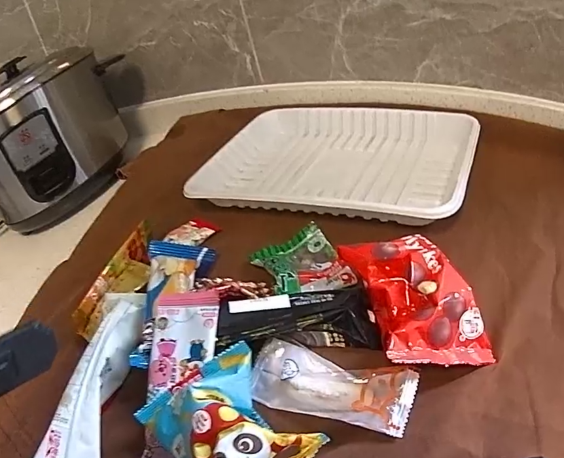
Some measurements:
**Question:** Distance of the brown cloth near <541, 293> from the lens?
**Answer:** 25.6 centimeters

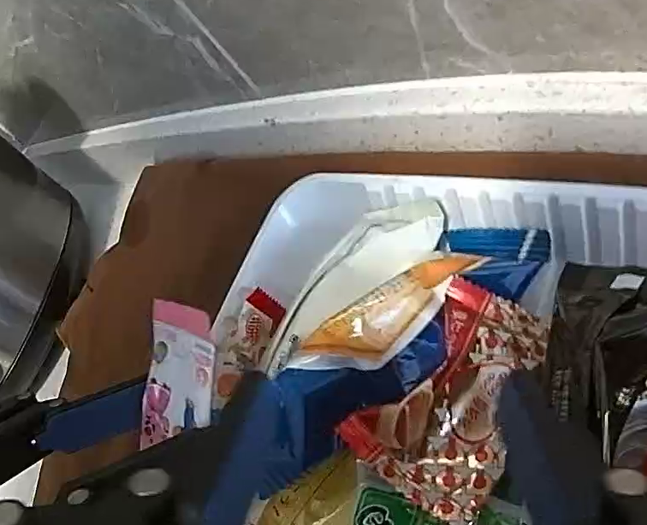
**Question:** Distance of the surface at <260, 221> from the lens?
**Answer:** 27.9 centimeters

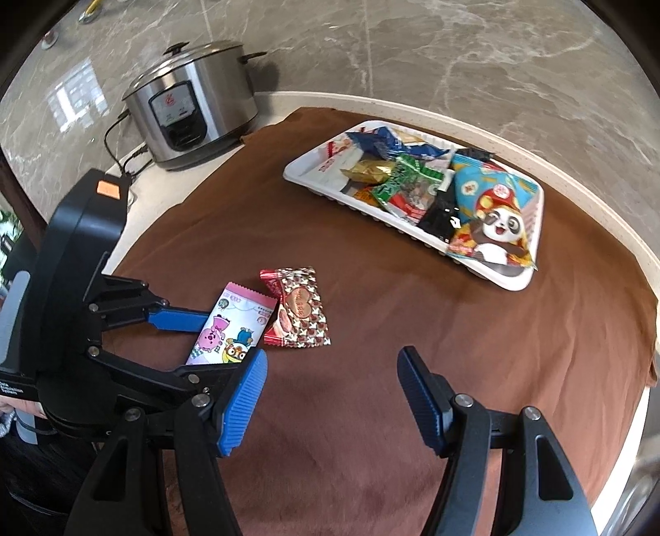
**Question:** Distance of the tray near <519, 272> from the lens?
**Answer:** 16.1 centimeters

